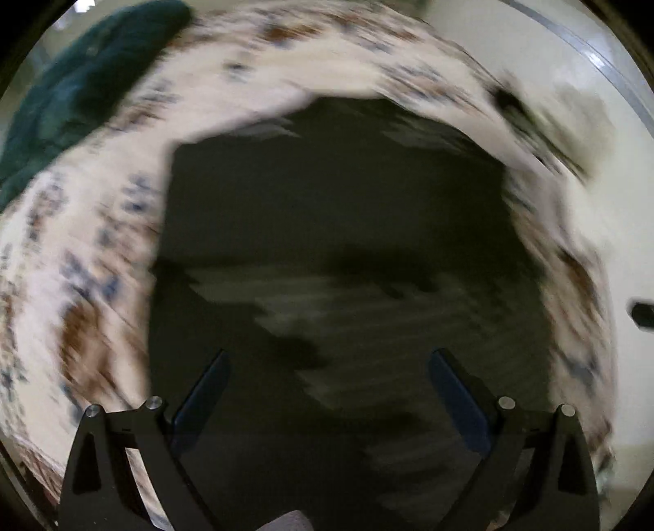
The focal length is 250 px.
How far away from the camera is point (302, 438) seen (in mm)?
179

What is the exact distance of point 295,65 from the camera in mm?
331

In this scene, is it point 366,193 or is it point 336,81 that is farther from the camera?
point 336,81

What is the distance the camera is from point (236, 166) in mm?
255

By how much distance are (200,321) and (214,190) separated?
140 millimetres

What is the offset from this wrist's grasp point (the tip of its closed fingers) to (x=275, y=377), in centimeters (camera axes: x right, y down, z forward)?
(-4.3, 4.7, 6.3)

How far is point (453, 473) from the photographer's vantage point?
6.76 inches

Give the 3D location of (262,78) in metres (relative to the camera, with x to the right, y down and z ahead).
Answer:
(-0.115, -0.346, 0.324)

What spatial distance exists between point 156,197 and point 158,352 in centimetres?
20.1

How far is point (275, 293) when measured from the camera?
0.217 meters

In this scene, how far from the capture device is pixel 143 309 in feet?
0.664

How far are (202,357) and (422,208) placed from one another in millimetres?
264

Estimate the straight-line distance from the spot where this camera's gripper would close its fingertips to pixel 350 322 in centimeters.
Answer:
8.5

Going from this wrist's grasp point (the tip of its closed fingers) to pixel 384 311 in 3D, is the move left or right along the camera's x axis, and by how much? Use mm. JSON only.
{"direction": "right", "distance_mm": 50}

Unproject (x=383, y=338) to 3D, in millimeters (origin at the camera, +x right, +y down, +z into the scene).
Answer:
(47, 53, 211)

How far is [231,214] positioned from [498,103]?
54.2 centimetres

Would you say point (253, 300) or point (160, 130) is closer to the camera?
point (253, 300)

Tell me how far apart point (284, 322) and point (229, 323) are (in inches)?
1.91

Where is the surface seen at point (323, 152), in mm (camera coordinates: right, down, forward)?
(-6, -144, 266)

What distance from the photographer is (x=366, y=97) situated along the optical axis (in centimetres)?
31.2

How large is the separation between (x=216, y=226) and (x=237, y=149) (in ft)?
0.367

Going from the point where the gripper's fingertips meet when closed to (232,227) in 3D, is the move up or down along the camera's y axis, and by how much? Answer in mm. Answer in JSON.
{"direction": "up", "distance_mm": 84}

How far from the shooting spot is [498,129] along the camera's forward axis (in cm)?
30.3

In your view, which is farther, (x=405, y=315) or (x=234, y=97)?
(x=234, y=97)

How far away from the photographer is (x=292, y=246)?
23.1cm
